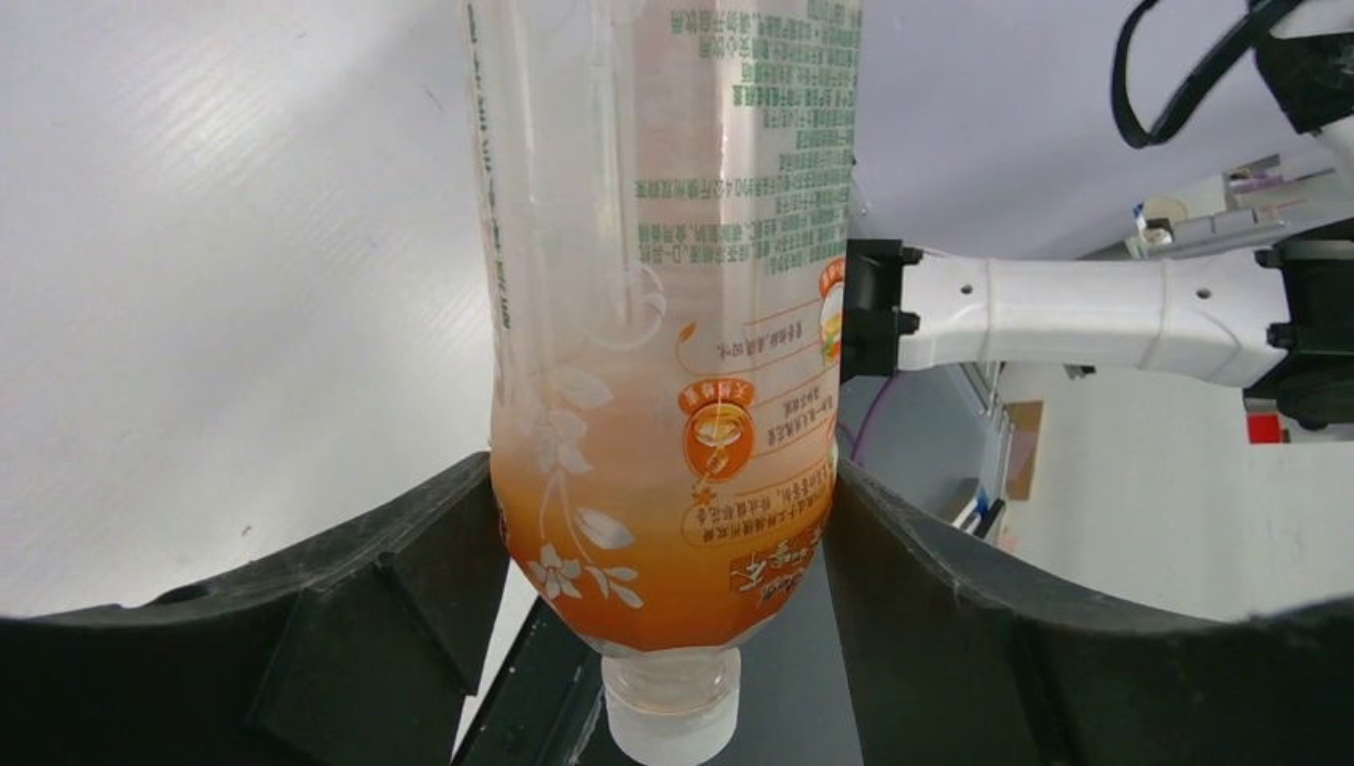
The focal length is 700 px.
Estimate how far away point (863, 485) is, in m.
0.12
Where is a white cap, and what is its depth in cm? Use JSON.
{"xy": [660, 738], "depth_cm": 13.5}
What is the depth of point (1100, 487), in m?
2.43
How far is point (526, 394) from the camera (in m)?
0.10
